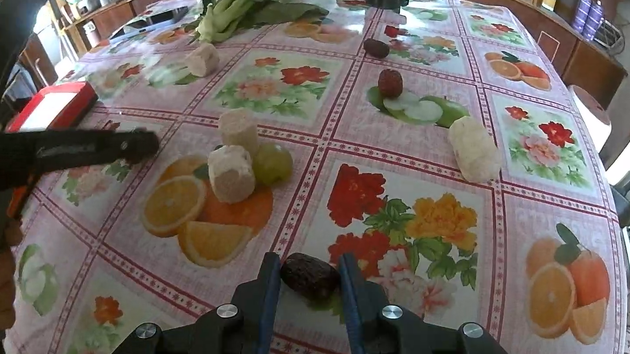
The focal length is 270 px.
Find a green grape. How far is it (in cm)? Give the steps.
Location: (272, 164)
Edges: (271, 184), (274, 144)
Apparent size = sqrt((274 - 271)^2 + (184 - 144)^2) = 40 px
Physical size: about 2.3 cm
Depth = focal length * physical size / apparent size = 270 * 2.3 / 40 = 15.5 cm
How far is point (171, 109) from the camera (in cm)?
21.5
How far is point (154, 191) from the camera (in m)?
0.17
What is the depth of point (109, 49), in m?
0.36
